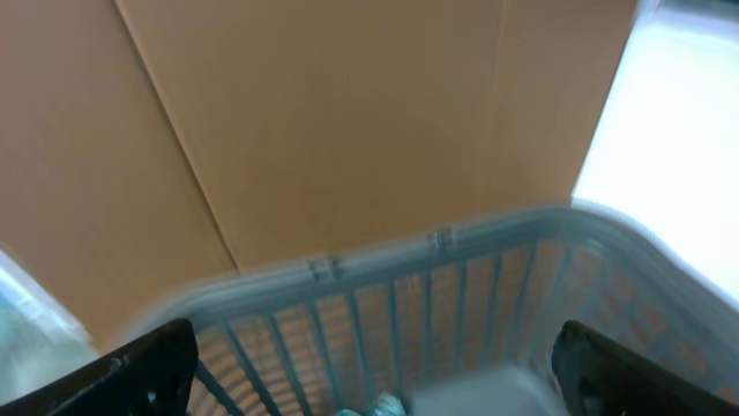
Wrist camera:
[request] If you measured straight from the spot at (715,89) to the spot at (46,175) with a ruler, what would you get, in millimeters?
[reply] 712 millimeters
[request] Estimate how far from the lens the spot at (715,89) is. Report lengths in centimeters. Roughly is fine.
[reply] Its depth is about 41 centimeters.
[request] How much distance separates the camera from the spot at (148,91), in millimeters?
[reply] I'd say 346 millimeters.
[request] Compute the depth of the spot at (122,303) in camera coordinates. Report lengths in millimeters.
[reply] 497 millimeters.
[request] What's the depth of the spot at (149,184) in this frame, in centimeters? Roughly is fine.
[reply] It's 40 centimeters away.
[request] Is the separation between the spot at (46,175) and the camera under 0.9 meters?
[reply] yes
